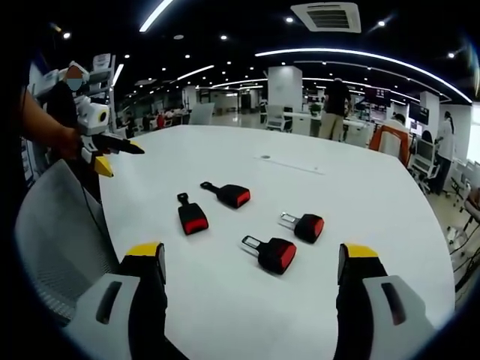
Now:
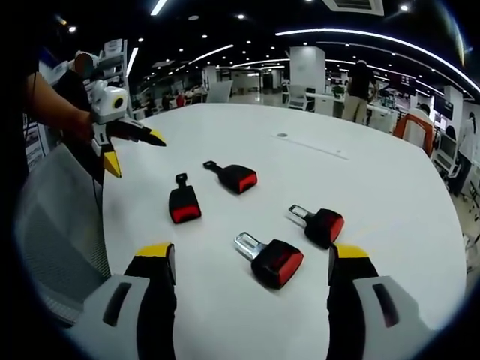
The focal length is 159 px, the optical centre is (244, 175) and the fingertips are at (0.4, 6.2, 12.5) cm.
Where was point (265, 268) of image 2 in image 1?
[269, 257]
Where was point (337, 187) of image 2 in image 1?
[317, 198]
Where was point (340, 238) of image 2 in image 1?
[322, 234]
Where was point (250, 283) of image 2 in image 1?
[257, 272]
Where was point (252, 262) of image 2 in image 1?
[258, 257]
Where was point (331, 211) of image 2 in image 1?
[313, 215]
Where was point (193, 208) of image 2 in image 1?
[202, 221]
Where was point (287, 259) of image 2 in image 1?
[285, 249]
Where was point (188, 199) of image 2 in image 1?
[196, 214]
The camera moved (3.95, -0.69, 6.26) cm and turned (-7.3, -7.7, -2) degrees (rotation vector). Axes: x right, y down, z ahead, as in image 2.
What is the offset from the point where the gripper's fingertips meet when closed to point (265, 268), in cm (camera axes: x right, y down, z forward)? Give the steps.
Same point in image 1: (269, 257)
Lens distortion: large, but it mostly cancels out here
Without the rotation = (269, 257) rotated by (7.3, 7.7, 2) degrees = (287, 236)
Shift in y = 236 - 268 = -32 px
Pixels from centre = 236 - 175 = 61 px
Depth = (focal length × move down - pixels from centre × move ahead) / shift = (159 × (-0.69) - 61 × 6.26) / (-32) = (-109.71 - 381.86) / (-32) = -491.57 / (-32) = 15.4 cm
Right of the camera ≈ 2.3 cm
Down from the camera ≈ 10.3 cm
Offset = (right, down, depth) - fingertips = (2.3, 10.3, 15.4) - (0.4, 6.2, 12.5) = (1.9, 4.1, 2.9) cm
Between the fingers? no
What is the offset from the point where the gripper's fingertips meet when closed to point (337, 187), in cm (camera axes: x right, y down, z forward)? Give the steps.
Same point in image 1: (317, 198)
Lens distortion: too large to triangulate
Depth by eye ≈ 30.1 cm
Right of the camera ≈ 20.2 cm
Down from the camera ≈ 2.6 cm
Offset = (right, down, depth) - fingertips = (20.2, 2.6, 30.1) - (0.4, 6.2, 12.5) = (19.8, -3.6, 17.6) cm
Between the fingers? no
